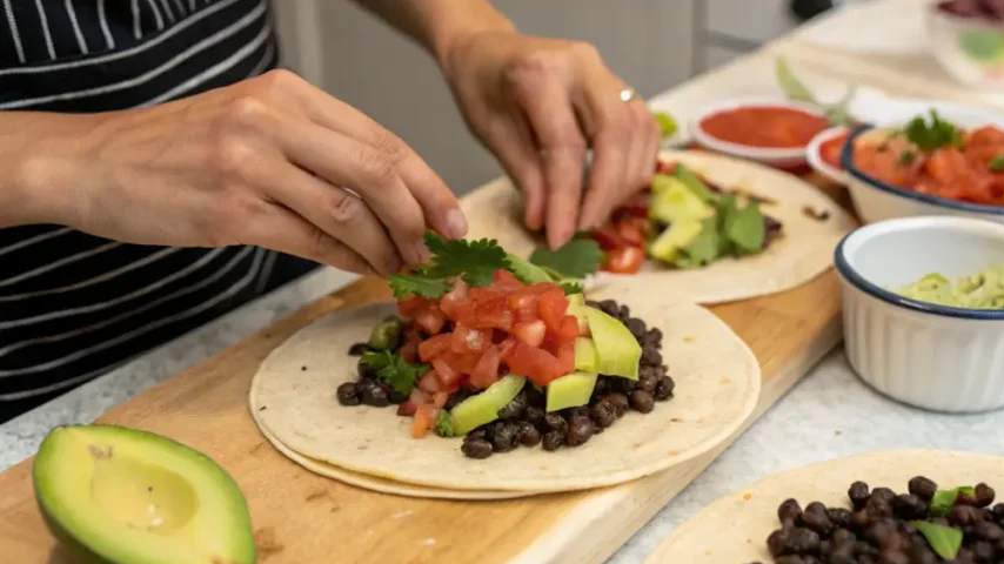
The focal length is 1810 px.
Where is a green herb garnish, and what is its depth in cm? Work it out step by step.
Location: (569, 257)
Endpoints: (531, 261), (601, 255)
Size in pixels = sqrt((601 - 531)^2 + (261 - 255)^2) = 70 px
Real size: about 3.2 cm
Depth = focal length * real size / size in pixels = 1810 * 3.2 / 70 = 82.7 cm
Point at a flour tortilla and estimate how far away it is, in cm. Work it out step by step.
Location: (521, 470)
Endpoints: (254, 415), (753, 404)
Size in pixels = sqrt((753 - 254)^2 + (415 - 404)^2) = 499 px
Real size: about 19.6 cm
Depth = focal length * real size / size in pixels = 1810 * 19.6 / 499 = 71.1 cm
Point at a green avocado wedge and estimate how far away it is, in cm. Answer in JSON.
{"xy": [145, 514], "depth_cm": 63.1}
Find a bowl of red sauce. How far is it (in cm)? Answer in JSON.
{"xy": [985, 180], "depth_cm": 84.0}
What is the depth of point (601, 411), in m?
0.709
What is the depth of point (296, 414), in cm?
71.5
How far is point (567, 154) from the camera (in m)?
0.848
